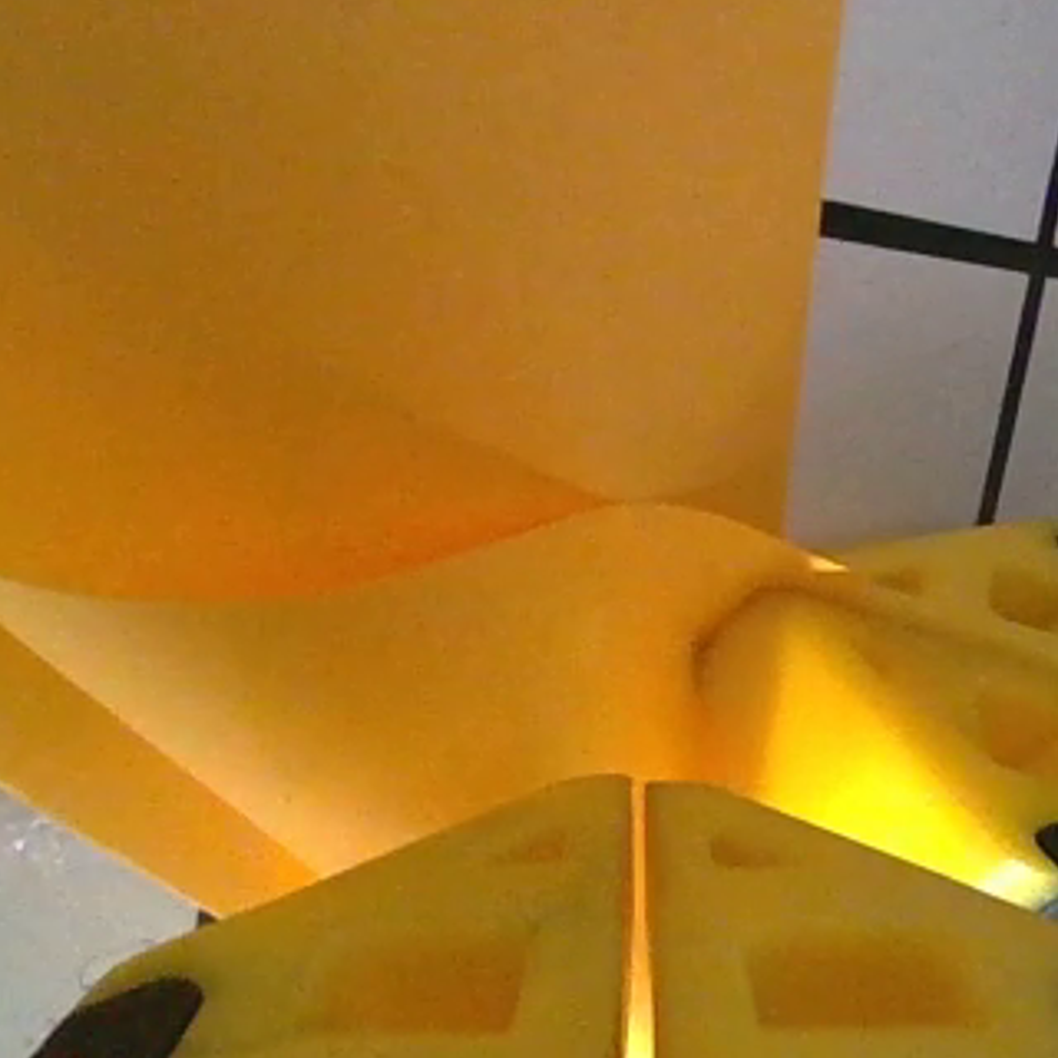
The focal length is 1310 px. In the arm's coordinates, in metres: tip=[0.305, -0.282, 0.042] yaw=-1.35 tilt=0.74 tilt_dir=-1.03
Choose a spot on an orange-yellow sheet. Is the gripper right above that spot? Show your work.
Orange-yellow sheet: pixel (229, 18)
Where the gripper would land: (413, 688)
Gap right in the image: about -0.012 m
Gap up in the image: about 0.057 m
Image right, in the arm's axes = (cos(yaw), sin(yaw)) = (cos(-1.35), sin(-1.35)) = (0.219, -0.976)
Image up, in the arm's axes = (-sin(yaw), cos(yaw)) = (0.976, 0.219)
Move = gap right * image right + gap up * image up = -0.012 * (0.219, -0.976) + 0.057 * (0.976, 0.219) = (0.053, 0.024) m
Target = tip + move = (0.305, -0.282) + (0.053, 0.024) = (0.358, -0.258) m
Length of the move = sqrt(0.053^2 + 0.024^2) = 0.058 m
Lined up (within 0.02 m)? 0.058 >= 0.02, so no
